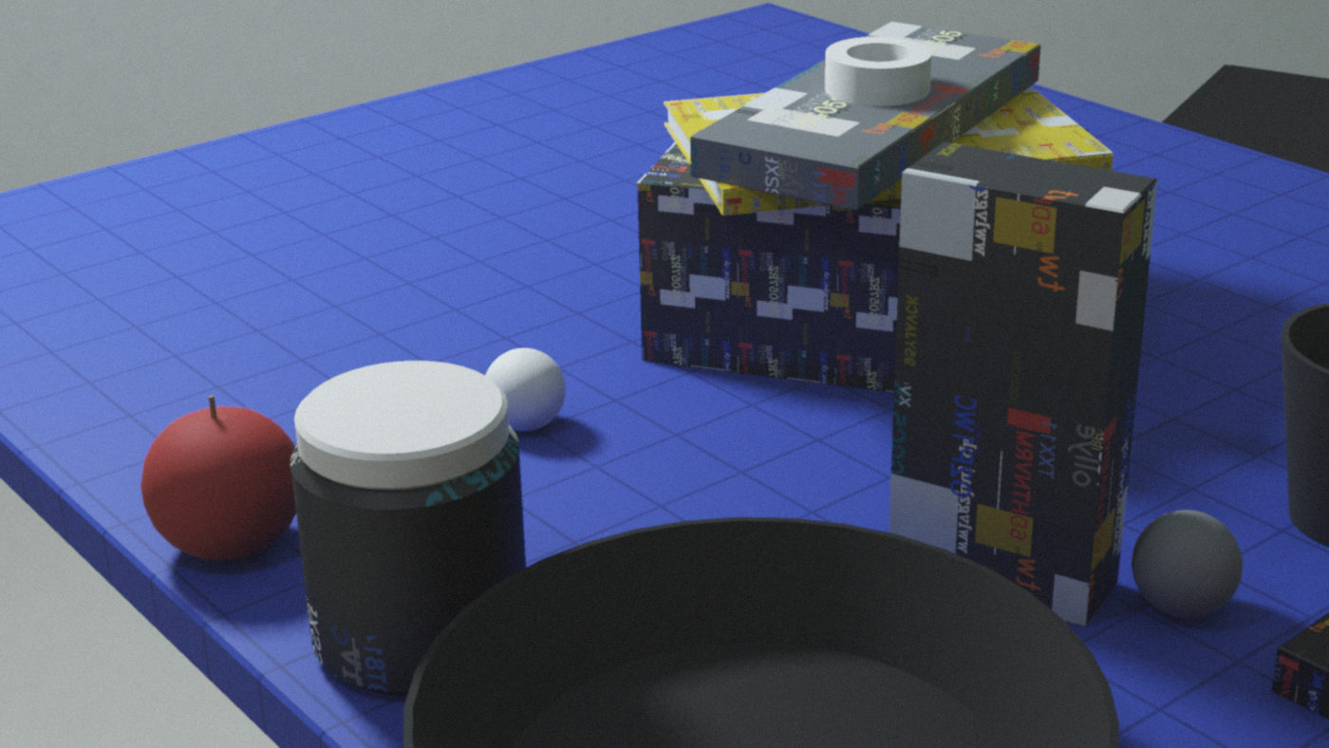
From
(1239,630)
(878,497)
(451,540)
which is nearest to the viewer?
(451,540)

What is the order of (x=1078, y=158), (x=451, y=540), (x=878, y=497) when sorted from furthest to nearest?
1. (x=1078, y=158)
2. (x=878, y=497)
3. (x=451, y=540)

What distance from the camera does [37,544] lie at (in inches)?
105.68

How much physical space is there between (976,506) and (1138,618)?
0.260 feet

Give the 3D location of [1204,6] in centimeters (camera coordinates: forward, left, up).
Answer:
(377.9, -104.5, 71.2)

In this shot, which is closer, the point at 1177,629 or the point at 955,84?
the point at 1177,629

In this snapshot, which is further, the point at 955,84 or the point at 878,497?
the point at 955,84

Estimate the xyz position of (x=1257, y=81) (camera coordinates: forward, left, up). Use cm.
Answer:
(196.1, -59.6, 29.4)

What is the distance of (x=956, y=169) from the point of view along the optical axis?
73.7 cm

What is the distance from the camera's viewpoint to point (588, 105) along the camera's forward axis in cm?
136.7

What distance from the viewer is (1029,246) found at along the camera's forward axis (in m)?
0.722

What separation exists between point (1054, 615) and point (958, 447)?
0.094m

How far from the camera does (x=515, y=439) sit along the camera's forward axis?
74.4 centimetres

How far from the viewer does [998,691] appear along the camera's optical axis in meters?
0.713

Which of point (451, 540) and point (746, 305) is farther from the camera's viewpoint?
point (746, 305)

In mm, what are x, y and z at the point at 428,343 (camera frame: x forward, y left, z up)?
(1024, 124, 16)

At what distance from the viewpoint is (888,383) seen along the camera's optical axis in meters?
0.961

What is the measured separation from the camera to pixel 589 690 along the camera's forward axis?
0.737m

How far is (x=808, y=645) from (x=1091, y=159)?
1.031 ft

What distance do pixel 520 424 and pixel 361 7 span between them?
101.85 inches

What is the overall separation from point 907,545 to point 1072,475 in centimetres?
6.9

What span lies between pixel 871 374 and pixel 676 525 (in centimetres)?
22.7

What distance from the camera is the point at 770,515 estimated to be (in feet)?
2.816
